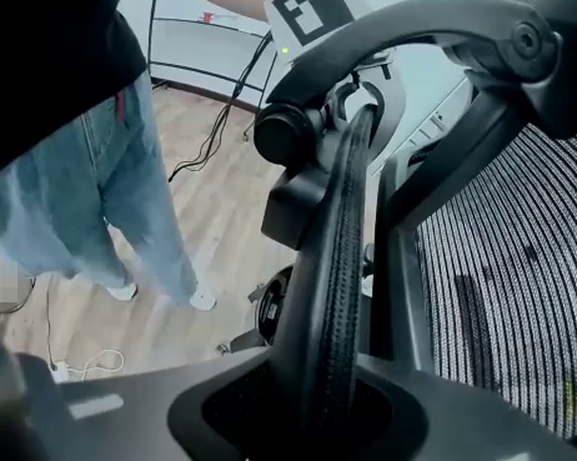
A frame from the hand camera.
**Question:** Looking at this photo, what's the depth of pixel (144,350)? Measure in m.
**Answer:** about 0.654 m

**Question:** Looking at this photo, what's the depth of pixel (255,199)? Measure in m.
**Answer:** about 1.352 m

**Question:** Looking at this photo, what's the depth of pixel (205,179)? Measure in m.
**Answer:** about 1.292 m

